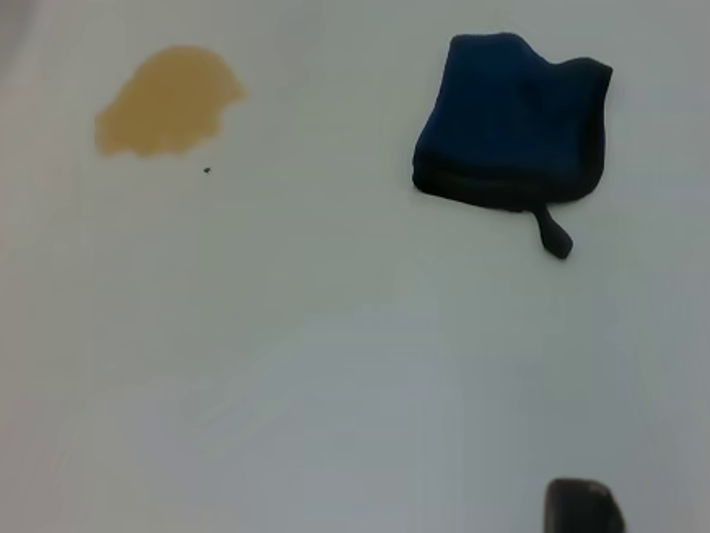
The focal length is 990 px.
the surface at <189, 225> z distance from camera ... 57.3 centimeters.
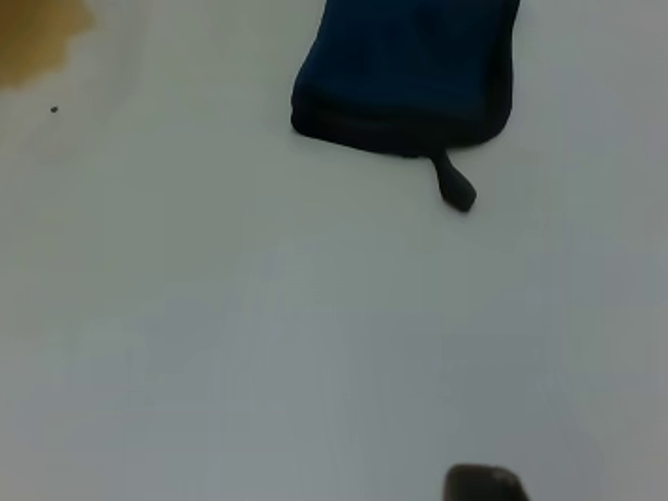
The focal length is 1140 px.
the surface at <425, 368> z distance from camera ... 51.3 centimeters.
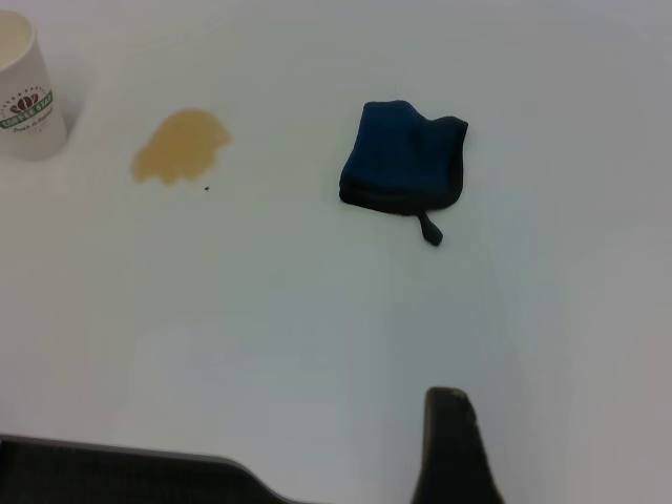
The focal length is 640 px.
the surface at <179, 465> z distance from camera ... 45.9 centimeters.
